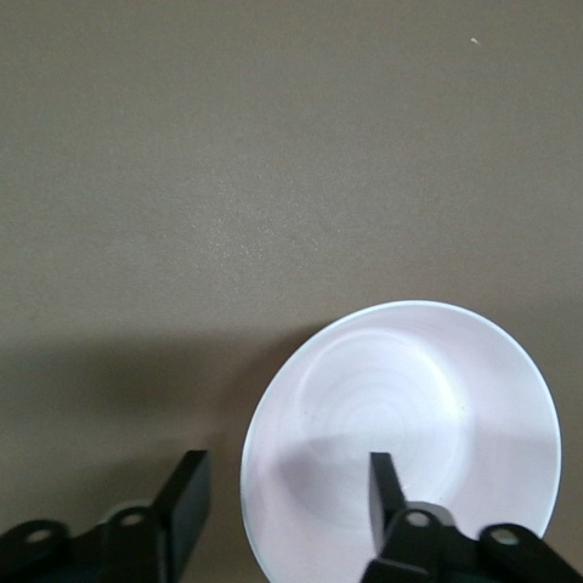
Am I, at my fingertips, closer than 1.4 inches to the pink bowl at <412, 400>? no
